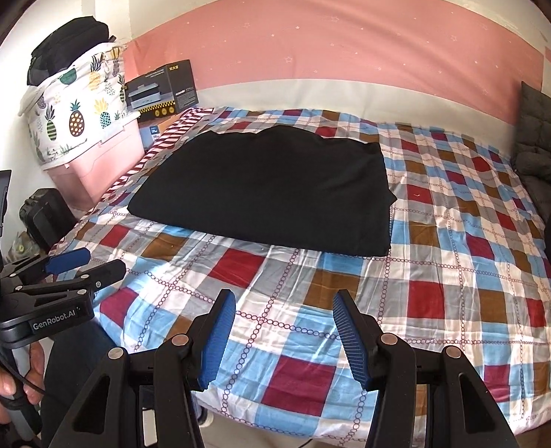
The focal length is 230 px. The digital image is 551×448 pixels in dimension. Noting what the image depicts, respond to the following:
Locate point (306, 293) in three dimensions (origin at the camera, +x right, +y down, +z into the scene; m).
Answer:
(0.044, 0.100, 0.320)

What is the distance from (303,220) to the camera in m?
0.338

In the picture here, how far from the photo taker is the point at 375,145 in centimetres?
49.2

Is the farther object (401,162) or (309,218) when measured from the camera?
(401,162)

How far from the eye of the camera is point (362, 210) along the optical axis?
32.7 cm

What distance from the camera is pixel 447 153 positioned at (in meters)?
0.625

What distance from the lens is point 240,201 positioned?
0.368m

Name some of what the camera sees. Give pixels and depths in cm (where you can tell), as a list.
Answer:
- grey cushion [541, 129]
- checked cover [425, 285]: 30.5 cm
- black garment [265, 189]: 36.7 cm

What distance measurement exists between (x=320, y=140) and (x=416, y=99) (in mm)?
575

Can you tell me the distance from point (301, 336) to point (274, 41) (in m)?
1.002

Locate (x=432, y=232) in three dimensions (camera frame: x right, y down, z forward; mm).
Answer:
(318, 12, 388)

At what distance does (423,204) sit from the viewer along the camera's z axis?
455 millimetres

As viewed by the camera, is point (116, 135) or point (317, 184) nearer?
point (317, 184)

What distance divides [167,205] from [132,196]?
24.6 centimetres

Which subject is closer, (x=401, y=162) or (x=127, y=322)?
(x=127, y=322)

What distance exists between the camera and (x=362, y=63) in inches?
26.49

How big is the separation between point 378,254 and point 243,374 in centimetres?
24.7

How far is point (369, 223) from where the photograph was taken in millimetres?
314
